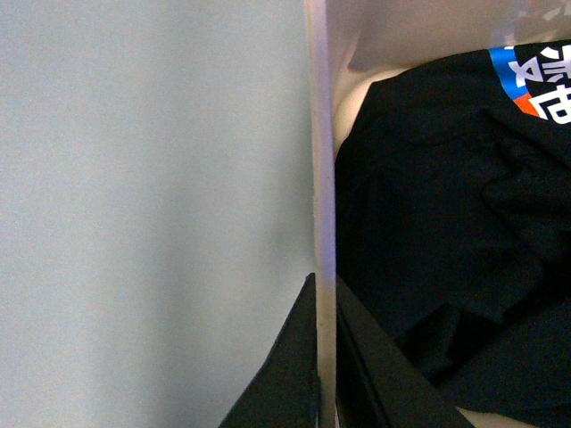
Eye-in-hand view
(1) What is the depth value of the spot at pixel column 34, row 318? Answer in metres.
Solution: 0.38 metres
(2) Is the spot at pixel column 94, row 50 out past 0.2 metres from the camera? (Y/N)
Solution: Y
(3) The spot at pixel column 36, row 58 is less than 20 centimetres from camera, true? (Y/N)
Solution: N
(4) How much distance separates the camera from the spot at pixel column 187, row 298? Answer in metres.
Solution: 0.36 metres
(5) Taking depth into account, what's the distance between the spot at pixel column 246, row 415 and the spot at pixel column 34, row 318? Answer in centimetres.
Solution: 42 centimetres
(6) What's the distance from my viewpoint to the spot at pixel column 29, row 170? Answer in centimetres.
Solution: 37 centimetres
